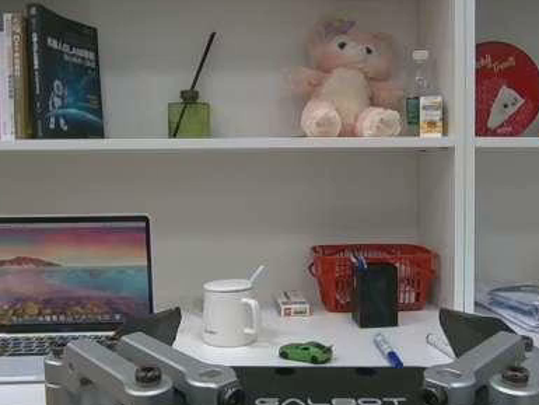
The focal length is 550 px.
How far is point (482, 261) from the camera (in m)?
1.27
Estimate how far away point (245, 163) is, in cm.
123.2
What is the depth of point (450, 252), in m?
1.05
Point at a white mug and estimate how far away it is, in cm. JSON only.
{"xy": [230, 309], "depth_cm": 87.9}
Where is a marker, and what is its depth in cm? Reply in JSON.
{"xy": [380, 339], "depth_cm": 88.8}
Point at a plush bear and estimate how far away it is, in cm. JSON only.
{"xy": [354, 97], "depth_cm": 111.1}
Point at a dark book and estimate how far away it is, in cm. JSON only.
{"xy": [65, 80], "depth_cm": 108.4}
